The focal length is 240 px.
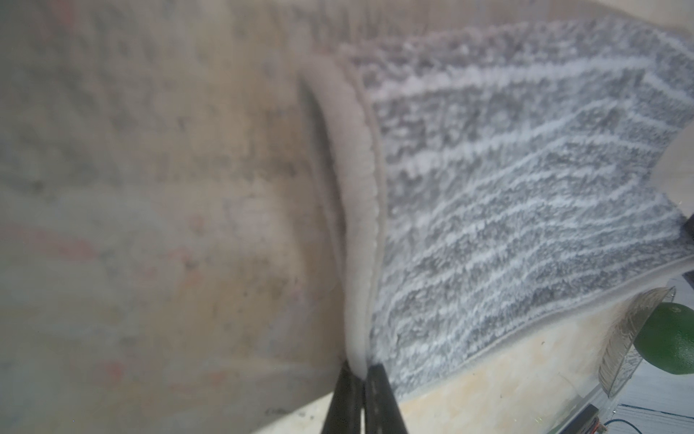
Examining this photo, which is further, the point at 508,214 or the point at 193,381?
the point at 508,214

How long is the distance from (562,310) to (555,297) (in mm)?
15

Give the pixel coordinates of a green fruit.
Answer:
(668, 338)

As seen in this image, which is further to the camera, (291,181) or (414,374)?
(414,374)

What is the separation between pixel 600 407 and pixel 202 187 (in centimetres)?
60.3

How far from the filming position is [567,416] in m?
0.313

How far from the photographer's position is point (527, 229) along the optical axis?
0.307 feet

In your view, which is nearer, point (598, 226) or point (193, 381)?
point (193, 381)

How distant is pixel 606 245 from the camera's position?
0.429 feet

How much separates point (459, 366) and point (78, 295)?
138 millimetres

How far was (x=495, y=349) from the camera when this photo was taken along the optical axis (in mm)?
127

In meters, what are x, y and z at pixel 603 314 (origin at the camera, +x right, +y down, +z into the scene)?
(0.254, 0.087, 0.243)

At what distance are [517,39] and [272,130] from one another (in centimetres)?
6.6

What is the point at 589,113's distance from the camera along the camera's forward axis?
0.079 meters

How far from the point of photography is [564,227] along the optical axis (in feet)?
0.347

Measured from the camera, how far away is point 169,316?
5.5cm

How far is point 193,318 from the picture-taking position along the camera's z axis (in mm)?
57

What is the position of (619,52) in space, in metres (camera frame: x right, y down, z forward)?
(0.083, -0.049, 0.075)
